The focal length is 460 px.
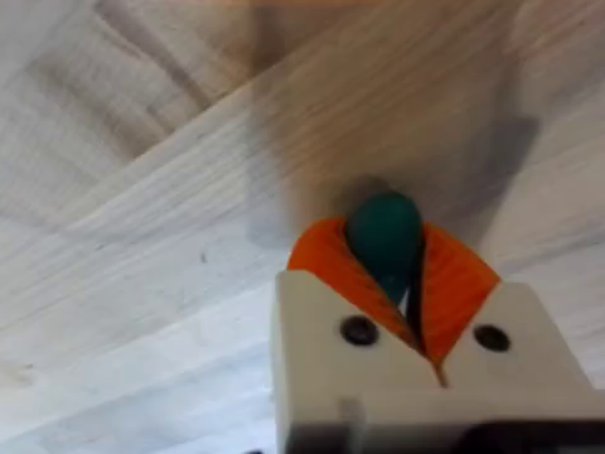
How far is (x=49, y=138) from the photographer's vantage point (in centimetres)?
12.6

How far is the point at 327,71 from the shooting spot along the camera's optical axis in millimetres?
115

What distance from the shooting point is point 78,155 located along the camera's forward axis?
13.0 cm

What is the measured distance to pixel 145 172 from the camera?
0.134m

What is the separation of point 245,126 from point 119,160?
40 millimetres

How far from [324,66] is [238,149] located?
0.108 ft

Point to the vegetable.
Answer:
(385,237)

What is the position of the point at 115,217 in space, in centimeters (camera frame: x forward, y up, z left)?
(14.7, 0.3, 6.2)

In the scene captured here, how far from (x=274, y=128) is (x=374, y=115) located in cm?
2.7

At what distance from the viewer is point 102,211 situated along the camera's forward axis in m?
0.145

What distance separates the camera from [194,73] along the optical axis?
0.115 metres

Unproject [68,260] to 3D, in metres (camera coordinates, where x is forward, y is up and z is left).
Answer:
(0.159, -0.012, 0.084)

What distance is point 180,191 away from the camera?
139mm

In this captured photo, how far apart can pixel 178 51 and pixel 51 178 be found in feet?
0.197

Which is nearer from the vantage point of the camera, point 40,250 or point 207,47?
point 207,47

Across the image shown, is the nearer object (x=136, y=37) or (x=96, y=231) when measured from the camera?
(x=136, y=37)

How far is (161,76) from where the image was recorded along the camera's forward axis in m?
0.115
